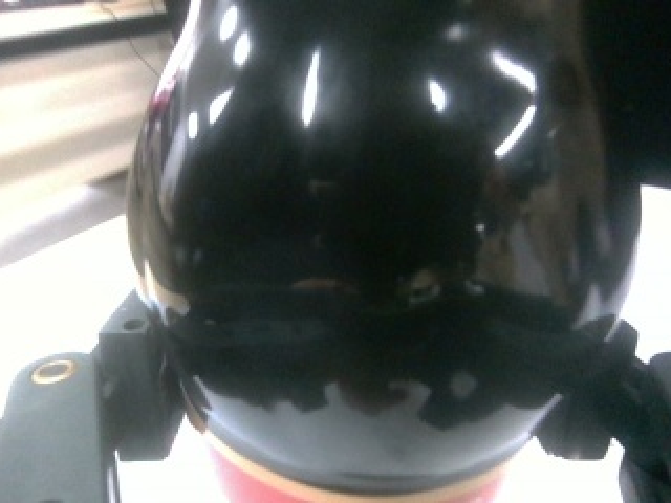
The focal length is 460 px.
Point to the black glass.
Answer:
[382,229]

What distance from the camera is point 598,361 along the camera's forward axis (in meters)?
0.08

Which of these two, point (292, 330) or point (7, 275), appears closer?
point (292, 330)

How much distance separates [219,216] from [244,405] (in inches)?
1.22

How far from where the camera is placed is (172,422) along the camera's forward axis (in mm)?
85

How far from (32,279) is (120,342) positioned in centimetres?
31.9

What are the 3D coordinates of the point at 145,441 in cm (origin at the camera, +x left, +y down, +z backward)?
(3.5, 3.5, -8.0)

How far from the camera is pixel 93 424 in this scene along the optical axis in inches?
2.33

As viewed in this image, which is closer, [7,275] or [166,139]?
[166,139]

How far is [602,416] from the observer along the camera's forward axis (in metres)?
0.08

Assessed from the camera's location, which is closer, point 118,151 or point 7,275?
point 7,275

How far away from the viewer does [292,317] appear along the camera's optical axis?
0.200ft

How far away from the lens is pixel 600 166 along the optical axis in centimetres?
6.0

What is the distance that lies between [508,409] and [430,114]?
0.04 m

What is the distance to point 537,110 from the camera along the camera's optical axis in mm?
55

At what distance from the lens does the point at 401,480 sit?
0.08 m

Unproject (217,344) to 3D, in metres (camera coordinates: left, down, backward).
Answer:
(0.018, 0.014, -0.067)
